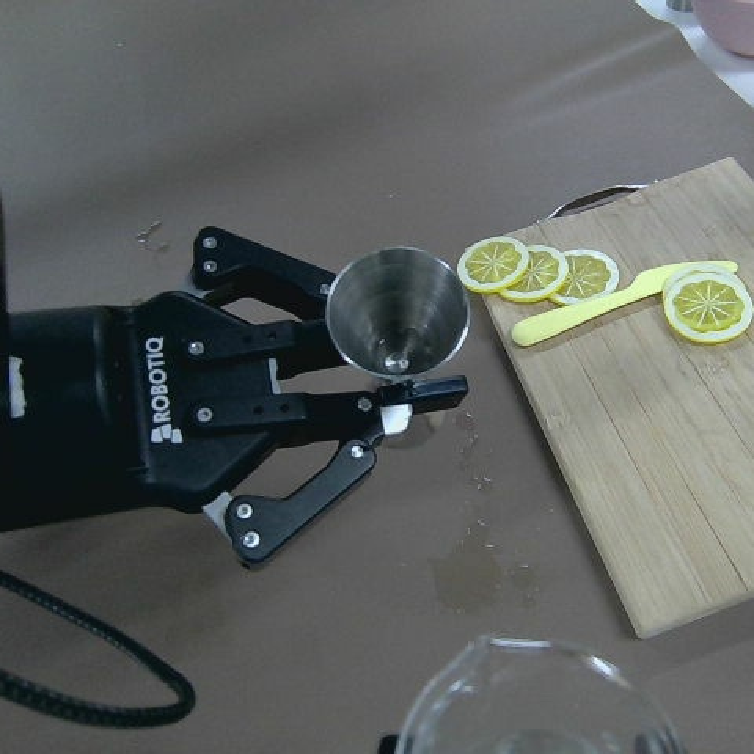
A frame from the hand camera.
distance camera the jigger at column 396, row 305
26.8 centimetres
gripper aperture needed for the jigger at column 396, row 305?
4.8 centimetres
